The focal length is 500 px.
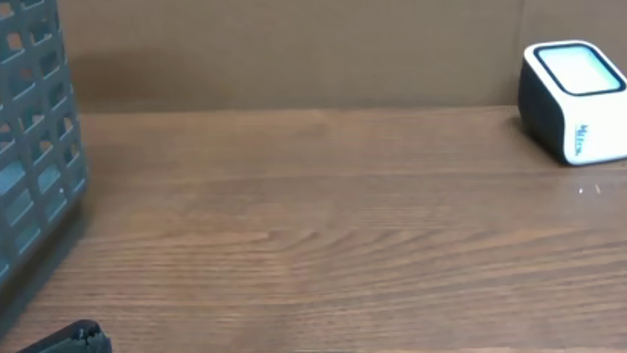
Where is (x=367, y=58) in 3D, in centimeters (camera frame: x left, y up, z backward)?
(-6.7, 14.3, -60.0)

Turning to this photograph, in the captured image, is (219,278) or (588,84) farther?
(588,84)

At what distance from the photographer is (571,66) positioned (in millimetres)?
477

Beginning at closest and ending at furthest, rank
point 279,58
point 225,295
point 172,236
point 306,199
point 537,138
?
point 225,295, point 172,236, point 306,199, point 537,138, point 279,58

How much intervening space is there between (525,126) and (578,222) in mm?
186

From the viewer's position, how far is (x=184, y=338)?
32.1cm

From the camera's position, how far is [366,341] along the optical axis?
1.001ft

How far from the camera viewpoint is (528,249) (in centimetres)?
36.4

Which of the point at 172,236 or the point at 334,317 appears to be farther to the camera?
the point at 172,236

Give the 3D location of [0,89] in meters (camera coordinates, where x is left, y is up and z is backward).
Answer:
(0.183, 0.051, -0.310)

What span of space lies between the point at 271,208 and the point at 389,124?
200mm

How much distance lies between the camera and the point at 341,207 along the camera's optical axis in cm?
43.4

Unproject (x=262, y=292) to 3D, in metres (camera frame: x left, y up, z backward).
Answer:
(0.035, -0.081, -0.352)

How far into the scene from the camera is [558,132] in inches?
17.87

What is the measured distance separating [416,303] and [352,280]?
0.162 ft

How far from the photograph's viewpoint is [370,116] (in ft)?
1.951

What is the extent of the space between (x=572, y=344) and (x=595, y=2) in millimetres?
418

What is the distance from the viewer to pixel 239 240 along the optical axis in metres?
0.404

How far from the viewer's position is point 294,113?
2.014ft

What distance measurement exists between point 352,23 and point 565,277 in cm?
37.7

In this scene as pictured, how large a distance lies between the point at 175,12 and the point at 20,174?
33.3cm

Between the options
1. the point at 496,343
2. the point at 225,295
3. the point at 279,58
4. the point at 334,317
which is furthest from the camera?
the point at 279,58

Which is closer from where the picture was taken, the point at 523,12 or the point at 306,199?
the point at 306,199
